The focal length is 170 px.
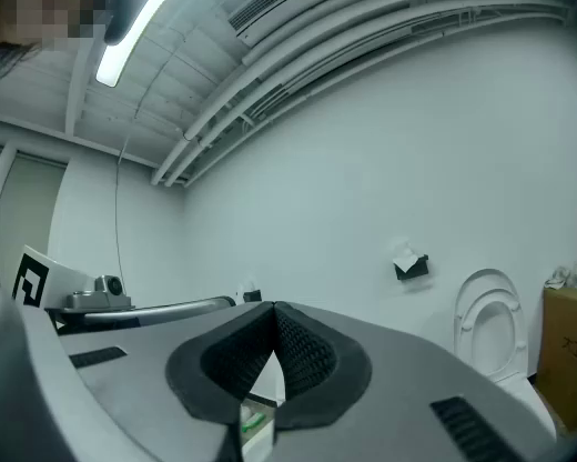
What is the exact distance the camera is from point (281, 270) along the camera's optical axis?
4.143ft

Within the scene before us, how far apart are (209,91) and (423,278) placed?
231.5 centimetres

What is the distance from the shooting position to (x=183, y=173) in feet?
6.80

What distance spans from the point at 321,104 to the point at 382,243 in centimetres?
119.5

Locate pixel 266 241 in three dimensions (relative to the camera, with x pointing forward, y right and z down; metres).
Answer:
(1.355, -0.176, 0.087)

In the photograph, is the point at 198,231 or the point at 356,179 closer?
the point at 356,179

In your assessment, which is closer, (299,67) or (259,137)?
(299,67)

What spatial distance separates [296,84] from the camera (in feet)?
3.84

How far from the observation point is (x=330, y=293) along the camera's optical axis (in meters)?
1.06

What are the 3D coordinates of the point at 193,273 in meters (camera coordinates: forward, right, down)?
(1.902, -1.191, 0.556)

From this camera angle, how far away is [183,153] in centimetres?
184.3

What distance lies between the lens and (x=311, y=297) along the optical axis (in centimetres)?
111.9

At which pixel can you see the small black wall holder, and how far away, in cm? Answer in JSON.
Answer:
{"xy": [412, 269], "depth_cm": 80.2}

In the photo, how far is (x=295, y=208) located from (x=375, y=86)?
1163 millimetres

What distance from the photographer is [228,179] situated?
170.9 cm

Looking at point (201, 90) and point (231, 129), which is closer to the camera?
point (201, 90)

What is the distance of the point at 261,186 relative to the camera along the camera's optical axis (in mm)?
1443

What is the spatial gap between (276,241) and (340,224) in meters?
0.50
